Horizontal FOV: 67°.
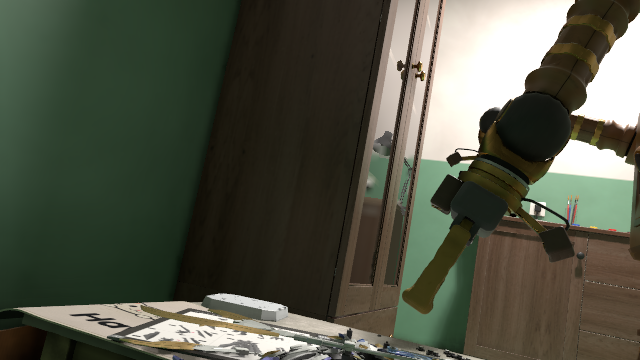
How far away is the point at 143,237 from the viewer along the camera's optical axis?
3.606 ft

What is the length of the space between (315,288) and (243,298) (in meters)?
0.26

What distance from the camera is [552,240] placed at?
0.45m

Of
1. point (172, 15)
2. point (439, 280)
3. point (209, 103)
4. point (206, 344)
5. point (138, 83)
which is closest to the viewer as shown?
point (439, 280)

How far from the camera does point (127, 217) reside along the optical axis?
1.04m

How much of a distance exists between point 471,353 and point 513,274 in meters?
0.44

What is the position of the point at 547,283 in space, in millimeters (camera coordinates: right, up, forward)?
(1099, -500, 2325)

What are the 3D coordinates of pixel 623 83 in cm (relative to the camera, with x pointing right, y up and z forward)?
(179.4, 57.0, 284.4)

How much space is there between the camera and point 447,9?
10.847 ft

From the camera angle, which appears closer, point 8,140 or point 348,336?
point 348,336

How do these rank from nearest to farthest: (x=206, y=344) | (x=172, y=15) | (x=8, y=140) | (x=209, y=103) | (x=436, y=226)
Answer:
(x=206, y=344)
(x=8, y=140)
(x=172, y=15)
(x=209, y=103)
(x=436, y=226)

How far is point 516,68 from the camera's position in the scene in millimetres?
3068

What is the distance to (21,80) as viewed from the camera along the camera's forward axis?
78.4 cm

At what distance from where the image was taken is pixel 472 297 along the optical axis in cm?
241.4

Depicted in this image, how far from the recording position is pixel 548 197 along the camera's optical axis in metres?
2.85

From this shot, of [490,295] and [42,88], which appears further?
[490,295]

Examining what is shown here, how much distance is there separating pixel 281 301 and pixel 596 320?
1786 mm

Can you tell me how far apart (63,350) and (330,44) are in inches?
36.82

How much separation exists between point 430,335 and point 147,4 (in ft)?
8.25

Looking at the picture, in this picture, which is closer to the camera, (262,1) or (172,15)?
(172,15)

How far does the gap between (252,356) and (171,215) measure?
756 mm

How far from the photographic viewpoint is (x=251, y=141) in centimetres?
124.6

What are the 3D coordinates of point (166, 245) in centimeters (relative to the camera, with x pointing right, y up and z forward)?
(-37.6, -16.1, 117.9)
